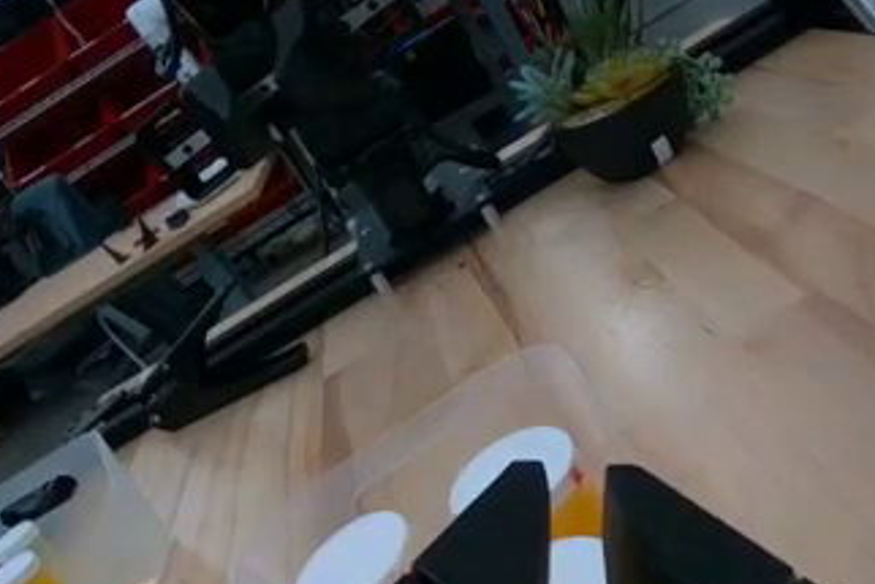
sideways and vertical correction to aim the gripper at the white cap at pixel column 354, row 566?
The lateral and vertical move bringing the gripper in line with the white cap at pixel column 354, row 566 is 6.2 cm left and 10.7 cm down.

